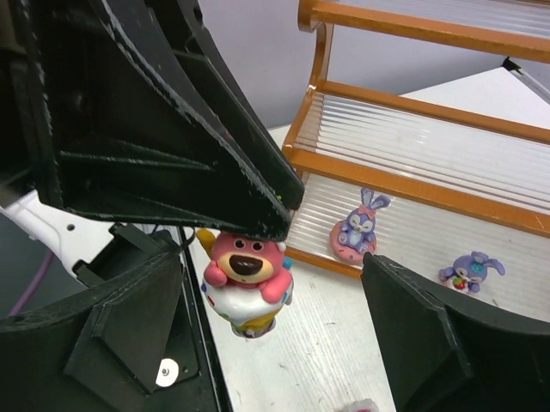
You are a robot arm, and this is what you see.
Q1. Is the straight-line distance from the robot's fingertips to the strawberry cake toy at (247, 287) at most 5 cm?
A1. Yes

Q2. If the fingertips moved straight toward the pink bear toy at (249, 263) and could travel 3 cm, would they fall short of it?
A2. No

